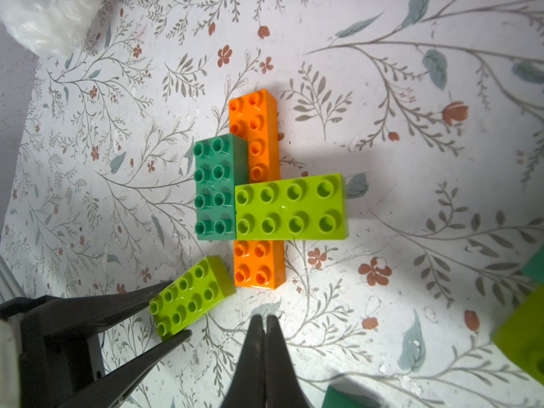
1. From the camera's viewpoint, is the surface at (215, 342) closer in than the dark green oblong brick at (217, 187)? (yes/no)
No.
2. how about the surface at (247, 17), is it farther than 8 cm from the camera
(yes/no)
Yes.
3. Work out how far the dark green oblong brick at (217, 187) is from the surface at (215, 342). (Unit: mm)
128 mm.
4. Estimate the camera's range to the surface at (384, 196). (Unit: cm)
14.1 cm.
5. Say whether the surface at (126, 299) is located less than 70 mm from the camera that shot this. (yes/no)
No.
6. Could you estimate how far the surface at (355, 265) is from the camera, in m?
0.147 m.
